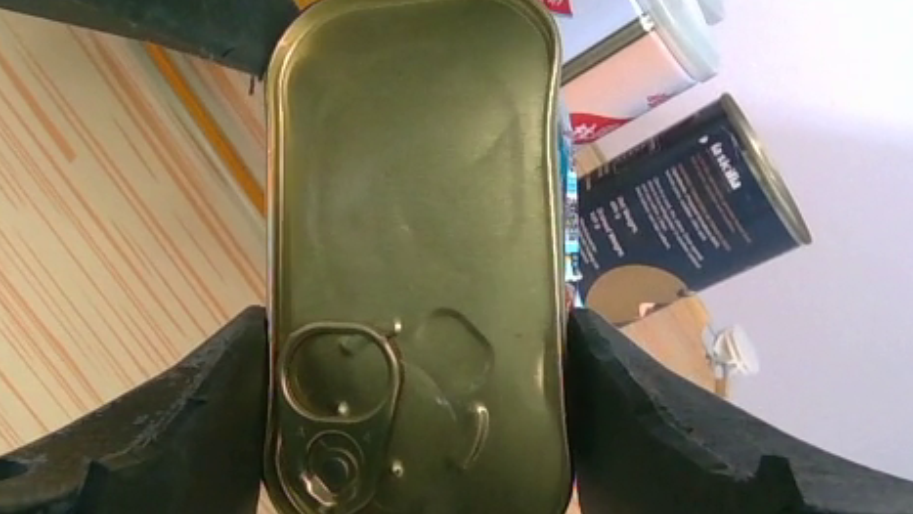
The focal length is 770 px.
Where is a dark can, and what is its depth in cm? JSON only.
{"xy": [691, 208], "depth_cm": 31.3}
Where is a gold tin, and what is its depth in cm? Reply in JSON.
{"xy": [417, 442], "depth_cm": 12.3}
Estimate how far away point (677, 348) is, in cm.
46.4
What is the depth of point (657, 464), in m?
0.09
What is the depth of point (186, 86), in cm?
21.8
